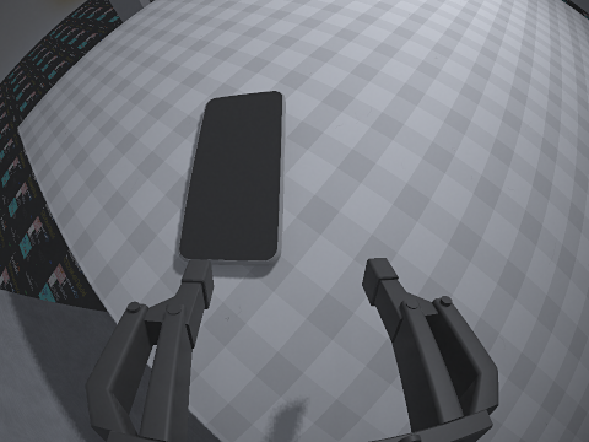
How far ahead of the fingertips, along the gripper's axis, is the phone? No need to be exact.
~96 millimeters
Needed: the hand-frame displacement taking the fingertips to the surface at column 503, row 68. No need to be exact.
right by 255 millimeters; up by 139 millimeters; forward by 162 millimeters
Quick sanity check: is the surface at column 304, row 260 closer than 130 millimeters to the end effector tips?
yes
The phone - up or down from the tool axis in the wrist image?
up
How far is the surface at column 163, row 206 from where the fingertips are? No need to be exact.
~138 millimeters
Sideways distance, fingertips to the phone? No need to be exact.
left by 31 millimeters
